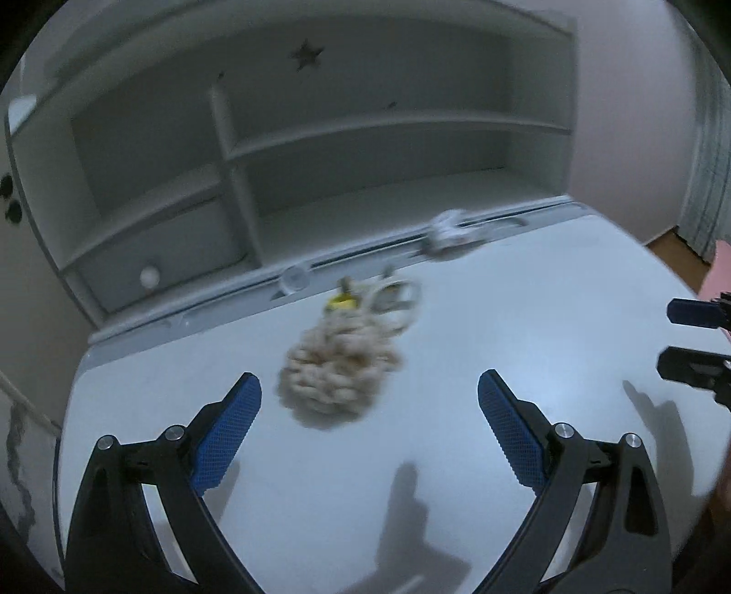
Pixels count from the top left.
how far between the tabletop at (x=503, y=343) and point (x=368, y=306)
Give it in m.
0.110 meters.
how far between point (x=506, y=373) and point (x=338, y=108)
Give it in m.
0.379 meters.
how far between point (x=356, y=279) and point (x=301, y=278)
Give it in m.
0.052 meters.
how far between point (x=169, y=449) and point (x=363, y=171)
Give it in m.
0.426 meters.
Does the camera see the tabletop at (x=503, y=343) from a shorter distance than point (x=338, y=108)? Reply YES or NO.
YES.
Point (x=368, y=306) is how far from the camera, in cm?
22.1 centimeters.
